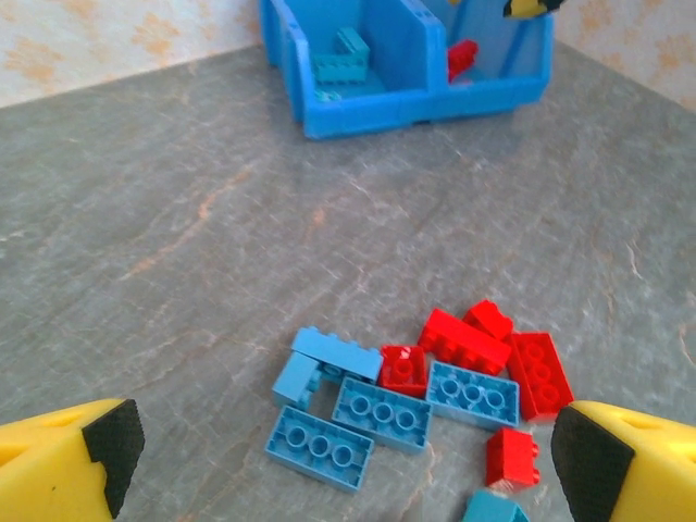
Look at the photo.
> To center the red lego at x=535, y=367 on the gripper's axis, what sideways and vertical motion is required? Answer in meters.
It's 0.14 meters right and 0.14 meters down in the gripper's frame.
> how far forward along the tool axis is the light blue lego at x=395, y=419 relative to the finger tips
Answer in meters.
Something like 0.14 meters.
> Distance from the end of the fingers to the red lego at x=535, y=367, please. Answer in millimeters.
Around 269 millimeters to the red lego at x=535, y=367.
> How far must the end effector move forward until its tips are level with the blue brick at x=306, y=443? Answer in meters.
Roughly 0.13 meters.
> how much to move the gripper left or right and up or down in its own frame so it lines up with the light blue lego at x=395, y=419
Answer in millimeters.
Move 32 millimeters right and 147 millimeters down.
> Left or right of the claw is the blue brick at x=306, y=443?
Confirmed: left.
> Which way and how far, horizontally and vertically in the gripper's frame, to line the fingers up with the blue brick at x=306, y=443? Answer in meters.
It's 0.03 meters left and 0.16 meters down.
